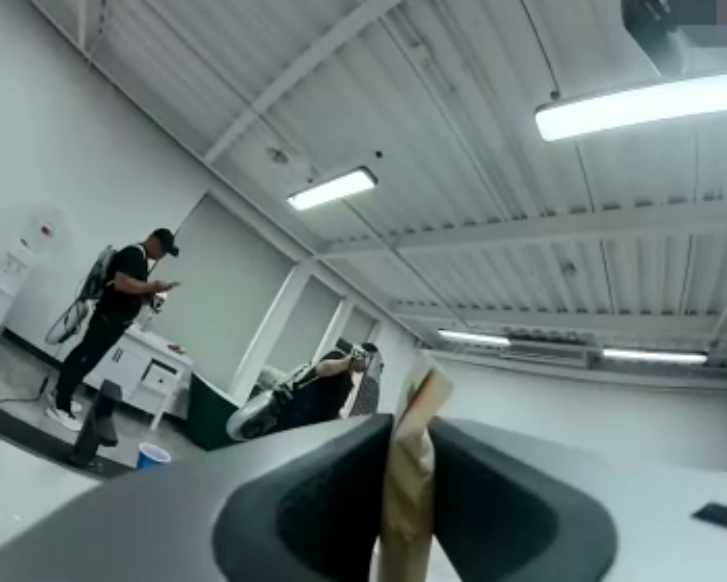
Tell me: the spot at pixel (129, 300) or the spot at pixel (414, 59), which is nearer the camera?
the spot at pixel (414, 59)

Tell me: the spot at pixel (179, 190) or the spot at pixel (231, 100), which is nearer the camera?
the spot at pixel (231, 100)

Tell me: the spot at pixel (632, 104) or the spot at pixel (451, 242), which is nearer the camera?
the spot at pixel (632, 104)

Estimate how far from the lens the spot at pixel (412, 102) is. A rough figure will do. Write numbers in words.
one hundred eighty-one centimetres

